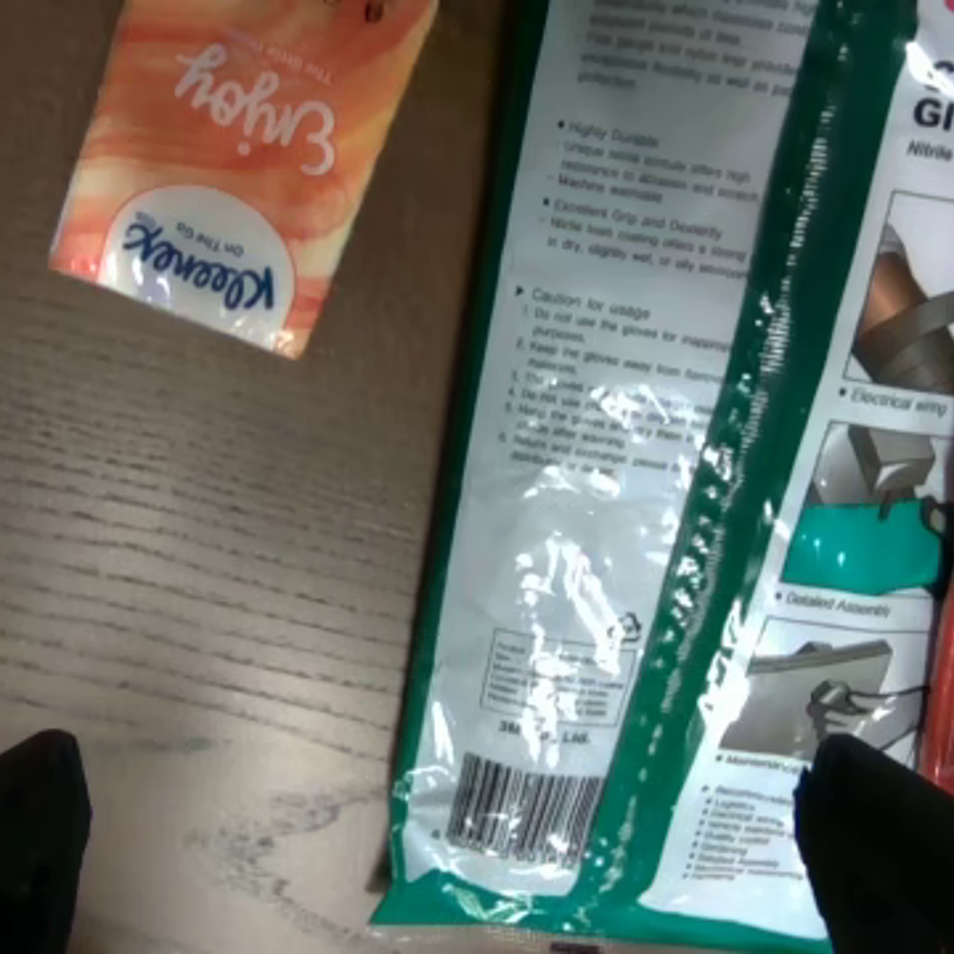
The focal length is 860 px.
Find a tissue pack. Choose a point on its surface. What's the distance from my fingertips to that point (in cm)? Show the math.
Where the fingertips would meet: at (426, 782), depth ≈ 9.5 cm
Tissue pack: at (245, 160), depth ≈ 16.0 cm
Ahead = object depth − fingertip depth = 16.0 − 9.5 = 6.5 cm
Right of the fingertips ≈ -3.4 cm
Down from the fingertips ≈ -9.3 cm
Total distance = √(ahead² + right² + down²) = √(6.5² + (-3.4)² + (-9.3)²) = 11.8 cm
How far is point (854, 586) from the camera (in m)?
0.194
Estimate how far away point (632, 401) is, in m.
0.183
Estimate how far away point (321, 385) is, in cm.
20.3
